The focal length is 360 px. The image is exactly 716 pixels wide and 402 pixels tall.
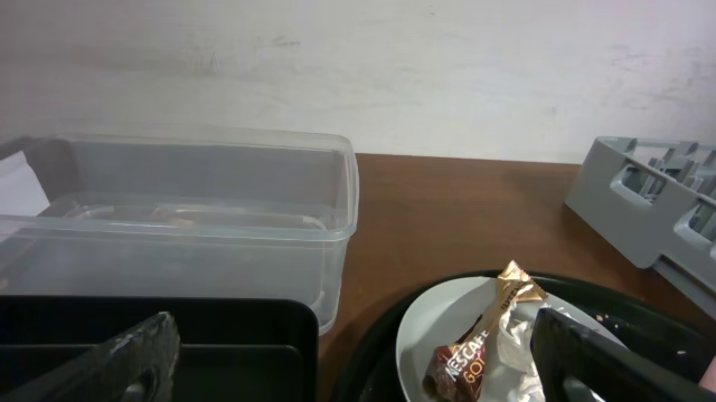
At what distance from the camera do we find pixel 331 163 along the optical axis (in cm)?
39.7

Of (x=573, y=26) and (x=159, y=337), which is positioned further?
(x=573, y=26)

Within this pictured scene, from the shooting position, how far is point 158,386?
0.278 ft

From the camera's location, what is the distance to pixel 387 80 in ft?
1.879

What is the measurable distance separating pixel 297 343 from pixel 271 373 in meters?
0.028

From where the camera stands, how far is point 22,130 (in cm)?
55.7

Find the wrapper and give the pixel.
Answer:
(476, 343)

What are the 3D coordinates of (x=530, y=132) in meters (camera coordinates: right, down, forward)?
(0.303, -0.123, 0.637)

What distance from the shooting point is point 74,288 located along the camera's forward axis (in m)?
0.267

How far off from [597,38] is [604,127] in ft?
0.526

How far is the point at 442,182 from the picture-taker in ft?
1.832

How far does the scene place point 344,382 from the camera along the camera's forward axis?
242 mm

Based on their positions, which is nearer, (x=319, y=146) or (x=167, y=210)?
(x=319, y=146)

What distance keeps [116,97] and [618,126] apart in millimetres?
841

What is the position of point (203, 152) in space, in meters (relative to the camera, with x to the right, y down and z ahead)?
(-0.171, -0.055, 0.398)

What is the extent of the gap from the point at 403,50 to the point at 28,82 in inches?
21.77

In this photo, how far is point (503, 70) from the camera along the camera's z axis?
581 millimetres
